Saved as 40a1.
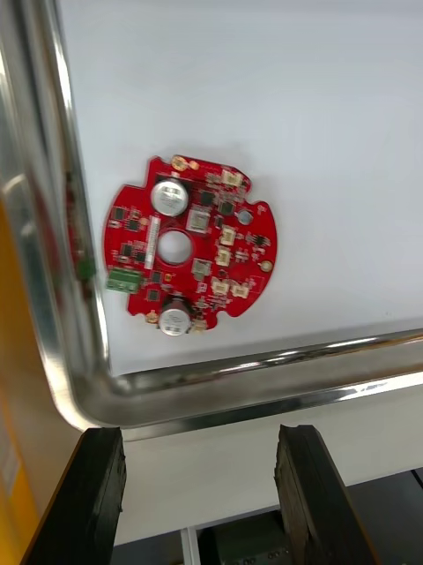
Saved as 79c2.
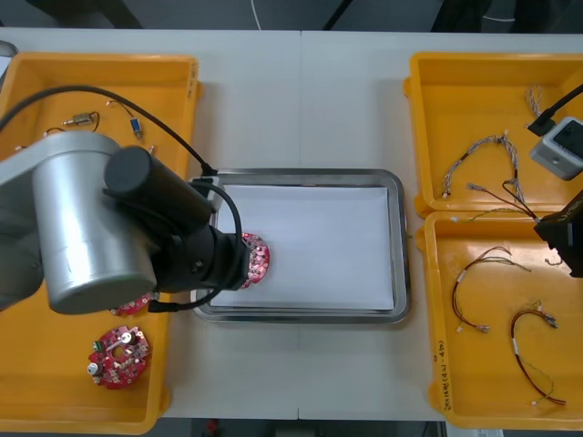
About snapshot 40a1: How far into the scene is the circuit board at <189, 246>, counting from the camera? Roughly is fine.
184 millimetres.

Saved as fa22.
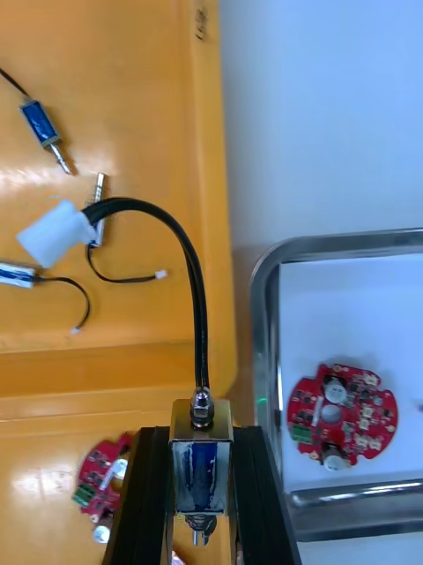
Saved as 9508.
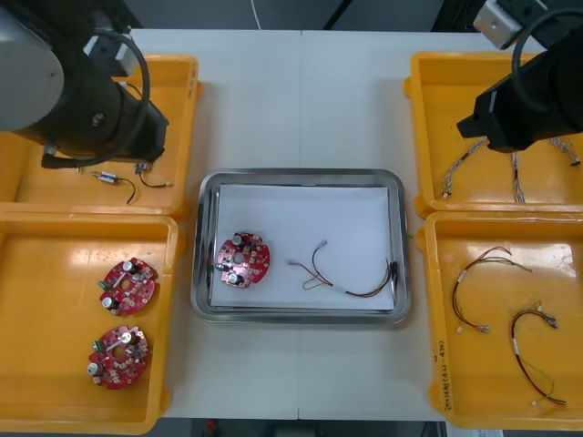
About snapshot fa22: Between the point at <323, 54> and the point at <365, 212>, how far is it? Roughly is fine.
122 millimetres.

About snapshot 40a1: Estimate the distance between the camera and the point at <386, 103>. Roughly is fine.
185 millimetres.

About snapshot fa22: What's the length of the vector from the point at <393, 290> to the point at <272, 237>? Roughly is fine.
111 millimetres.

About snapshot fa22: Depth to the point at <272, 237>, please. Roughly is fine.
274 millimetres.

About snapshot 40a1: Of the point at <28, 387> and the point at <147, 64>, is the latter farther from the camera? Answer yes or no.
No.

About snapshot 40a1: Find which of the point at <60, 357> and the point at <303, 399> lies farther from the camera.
The point at <303, 399>.

